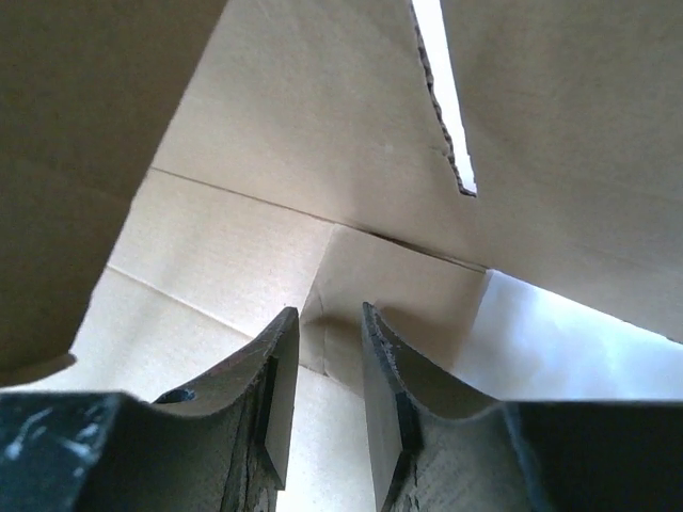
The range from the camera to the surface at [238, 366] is 9.2 cm.
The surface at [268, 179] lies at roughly 16.2 cm from the camera.
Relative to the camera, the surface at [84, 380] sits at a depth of 21.6 cm.
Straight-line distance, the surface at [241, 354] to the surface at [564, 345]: 10.4 cm.
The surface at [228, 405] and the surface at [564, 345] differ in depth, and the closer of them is the surface at [228, 405].
